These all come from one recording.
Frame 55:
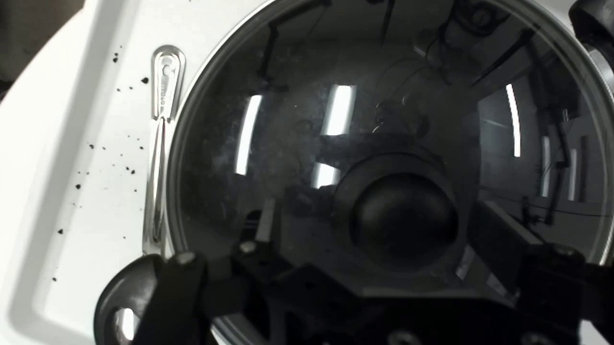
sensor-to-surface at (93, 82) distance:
32.0 cm
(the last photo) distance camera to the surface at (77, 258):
34.6 cm
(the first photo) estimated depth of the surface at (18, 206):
34.7 cm
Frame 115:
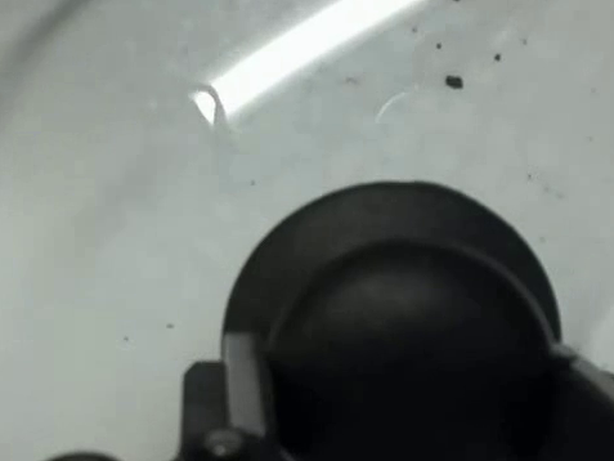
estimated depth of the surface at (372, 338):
15.9 cm
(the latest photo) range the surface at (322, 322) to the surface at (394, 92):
12.9 cm
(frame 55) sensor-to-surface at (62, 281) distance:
34.8 cm
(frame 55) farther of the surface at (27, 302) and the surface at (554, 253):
the surface at (27, 302)
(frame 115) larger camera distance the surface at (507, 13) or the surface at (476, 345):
the surface at (507, 13)
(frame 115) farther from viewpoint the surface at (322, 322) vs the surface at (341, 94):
the surface at (341, 94)
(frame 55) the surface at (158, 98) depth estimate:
32.7 cm
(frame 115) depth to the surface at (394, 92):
27.4 cm
